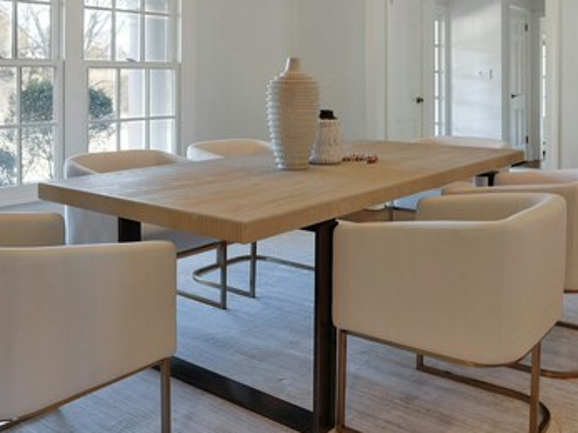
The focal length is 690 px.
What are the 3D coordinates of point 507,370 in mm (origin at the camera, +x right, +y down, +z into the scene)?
(812, 571, 2592)

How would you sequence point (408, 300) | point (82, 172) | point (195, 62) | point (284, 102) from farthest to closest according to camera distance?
point (195, 62) → point (82, 172) → point (284, 102) → point (408, 300)

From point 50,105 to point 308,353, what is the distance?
8.16ft

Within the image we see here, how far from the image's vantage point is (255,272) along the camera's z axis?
3692mm

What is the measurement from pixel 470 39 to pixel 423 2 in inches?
91.2

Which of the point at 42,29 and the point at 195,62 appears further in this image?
the point at 195,62

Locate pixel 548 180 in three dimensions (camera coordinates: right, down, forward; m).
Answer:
(1.10, -0.15, 2.90)

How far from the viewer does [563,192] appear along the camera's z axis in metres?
2.43

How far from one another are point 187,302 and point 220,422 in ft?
4.12

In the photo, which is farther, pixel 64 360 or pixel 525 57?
pixel 525 57

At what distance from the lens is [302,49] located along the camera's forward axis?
594 cm

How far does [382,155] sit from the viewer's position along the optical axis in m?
3.09

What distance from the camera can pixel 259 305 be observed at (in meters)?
3.36

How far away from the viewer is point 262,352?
281 centimetres

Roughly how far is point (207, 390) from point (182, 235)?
2.51ft

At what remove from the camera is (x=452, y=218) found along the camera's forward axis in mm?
2262

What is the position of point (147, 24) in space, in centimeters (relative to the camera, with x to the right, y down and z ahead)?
(-98, -133, 476)

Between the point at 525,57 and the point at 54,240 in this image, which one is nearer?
the point at 54,240

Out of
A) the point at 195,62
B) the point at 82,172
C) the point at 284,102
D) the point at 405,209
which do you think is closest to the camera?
the point at 284,102

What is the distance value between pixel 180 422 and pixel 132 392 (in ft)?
0.99

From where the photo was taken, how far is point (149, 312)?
69.8 inches

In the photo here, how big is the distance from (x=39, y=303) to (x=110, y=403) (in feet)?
3.06

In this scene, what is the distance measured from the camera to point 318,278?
2115 millimetres
